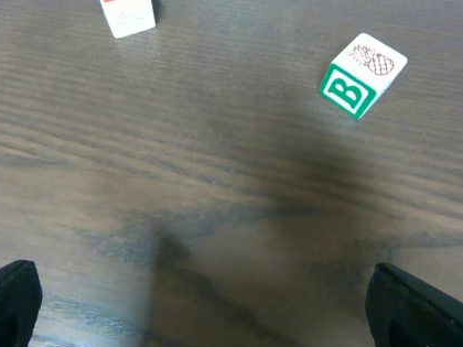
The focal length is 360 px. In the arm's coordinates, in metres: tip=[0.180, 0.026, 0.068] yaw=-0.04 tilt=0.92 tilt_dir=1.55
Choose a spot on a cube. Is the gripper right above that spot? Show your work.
Cube: pixel (367, 65)
Where the gripper would land: (200, 304)
Offset right in the image ~ 0.089 m
Offset up in the image ~ 0.118 m
Image right, in the arm's axes = (cos(yaw), sin(yaw)) = (cos(-0.04), sin(-0.04)) = (0.999, -0.040)
Image up, in the arm's axes = (-sin(yaw), cos(yaw)) = (0.040, 0.999)
Move = offset right * image right + offset up * image up = 0.089 * (0.999, -0.040) + 0.118 * (0.040, 0.999) = (0.094, 0.114) m
Target = tip + move = (0.180, 0.026) + (0.094, 0.114) = (0.274, 0.140) m
Length of the move = sqrt(0.094**2 + 0.114**2) = 0.148 m
Lined up (within 0.02 m)? 0.148 >= 0.02, so no
